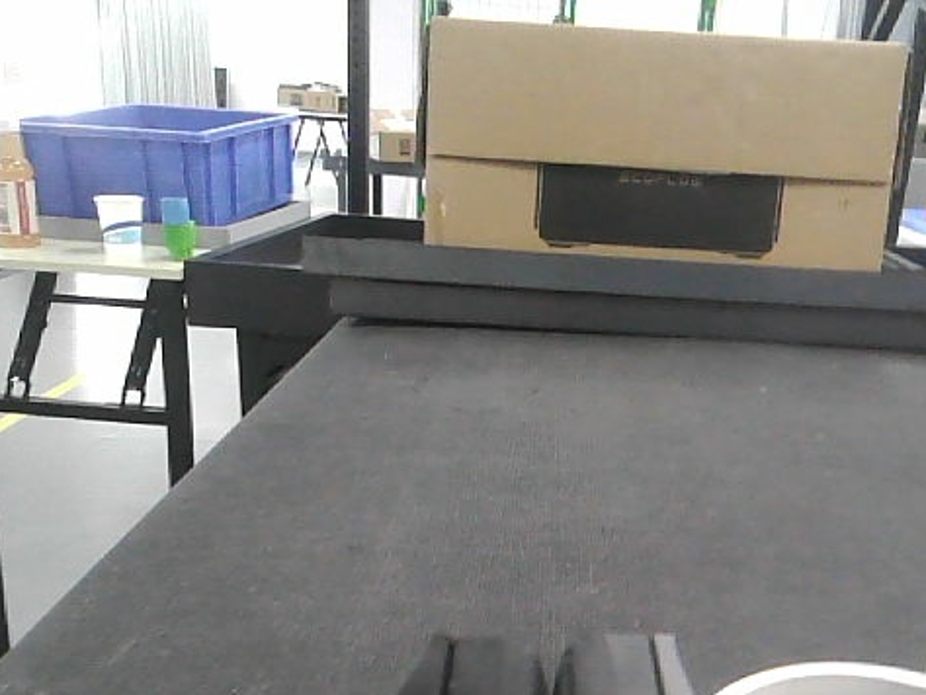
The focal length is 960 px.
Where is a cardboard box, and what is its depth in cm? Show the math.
Position in the image: (661, 139)
Opposite edges: (427, 131), (895, 158)
Size in the image = √((895 − 427)² + (158 − 131)²) = 469 px
Actual size ≈ 45.6 cm
Depth = focal length × actual size / size in the image = 960 × 45.6 / 469 = 93.3 cm
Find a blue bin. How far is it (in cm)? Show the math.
Position in the image: (155, 157)
Opposite edges: (28, 158), (290, 170)
Size in the image = √((290 − 28)² + (170 − 158)²) = 262 px
Actual size ≈ 42.6 cm
Depth = focal length × actual size / size in the image = 960 × 42.6 / 262 = 156.1 cm
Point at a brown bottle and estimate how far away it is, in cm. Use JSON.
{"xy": [14, 188], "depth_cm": 136.5}
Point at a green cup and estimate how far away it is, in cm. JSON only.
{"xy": [182, 239], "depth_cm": 136.8}
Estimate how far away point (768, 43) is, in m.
0.933
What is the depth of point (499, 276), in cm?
94.2
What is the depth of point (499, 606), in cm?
46.1
